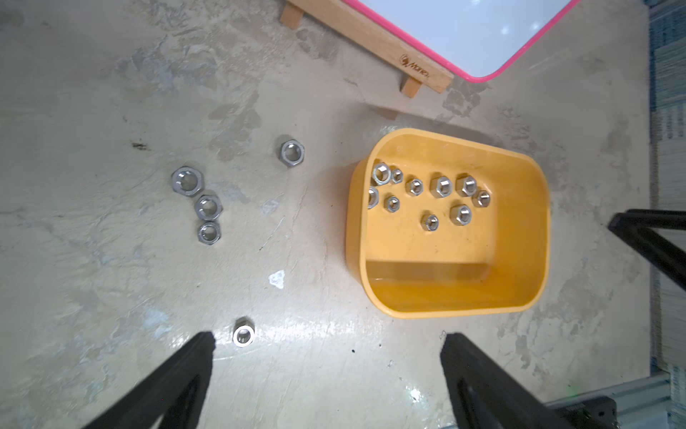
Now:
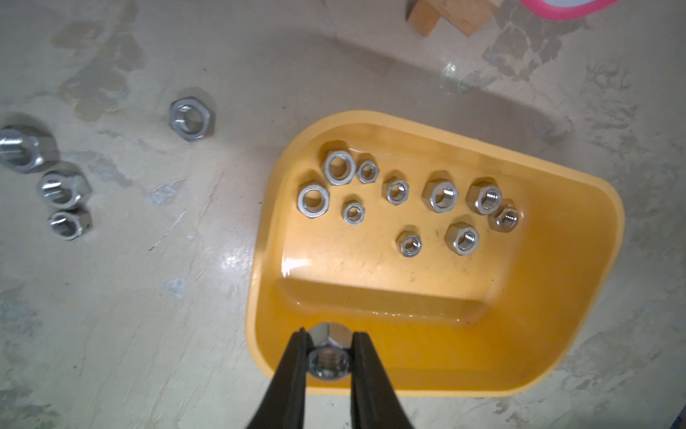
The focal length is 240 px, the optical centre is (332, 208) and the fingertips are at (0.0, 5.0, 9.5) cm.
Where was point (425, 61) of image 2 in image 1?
[414, 110]
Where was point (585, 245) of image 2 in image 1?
[532, 198]
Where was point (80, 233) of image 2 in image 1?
[217, 239]
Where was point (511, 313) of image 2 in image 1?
[506, 263]
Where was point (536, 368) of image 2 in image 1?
[534, 287]
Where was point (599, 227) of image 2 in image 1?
[537, 189]
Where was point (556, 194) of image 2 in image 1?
[505, 173]
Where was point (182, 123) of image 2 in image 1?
[288, 155]
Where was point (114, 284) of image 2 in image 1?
[232, 282]
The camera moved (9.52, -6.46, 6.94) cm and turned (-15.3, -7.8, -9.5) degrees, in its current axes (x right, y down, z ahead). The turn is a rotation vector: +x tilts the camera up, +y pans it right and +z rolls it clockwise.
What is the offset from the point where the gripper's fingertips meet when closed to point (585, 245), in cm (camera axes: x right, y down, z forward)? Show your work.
In image 1: (532, 198)
Lens distortion: small
Corrected for the turn = (532, 198) rotated by (15.3, 7.8, 9.5) degrees = (607, 169)
Disparity in y = 169 - 245 = -76 px
Pixels from centre = 169 - 208 = -39 px
Depth = (focal length * move down - pixels from centre * move ahead) / disparity = (240 * (-6.46) - (-39) * 6.94) / (-76) = (-1550.4 - (-270.66)) / (-76) = -1279.74 / (-76) = 16.8 cm
Right of the camera = (x - centre x) * depth / focal length = (585 - 332) * 16.8 / 240 = 17.7 cm
Down from the camera = (y - centre y) * depth / focal length = (245 - 208) * 16.8 / 240 = 2.6 cm
From the fingertips = (right, down, depth) - fingertips = (17.7, 2.6, 16.8) - (0.0, 5.0, 9.5) = (17.7, -2.4, 7.3) cm
Is that point where the fingertips would close? no
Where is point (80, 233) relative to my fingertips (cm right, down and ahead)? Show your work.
In image 1: (217, 239)
Lens distortion: small
Corrected for the turn = (217, 239) rotated by (15.3, 7.8, 9.5) degrees = (256, 159)
Disparity in x = 256 - 80 = 176 px
Pixels from centre = 256 - 332 = -76 px
Depth = (focal length * move right - pixels from centre * move ahead) / disparity = (240 * 9.52 - (-76) * 6.94) / 176 = (2284.8 - (-527.44)) / 176 = 2812.24 / 176 = 16.0 cm
Right of the camera = (x - centre x) * depth / focal length = (80 - 332) * 16.0 / 240 = -16.8 cm
Down from the camera = (y - centre y) * depth / focal length = (233 - 208) * 16.0 / 240 = 1.7 cm
From the fingertips = (right, down, depth) - fingertips = (-16.8, 1.7, 16.0) - (0.0, 5.0, 9.5) = (-16.8, -3.3, 6.5) cm
Is that point where the fingertips would close? no
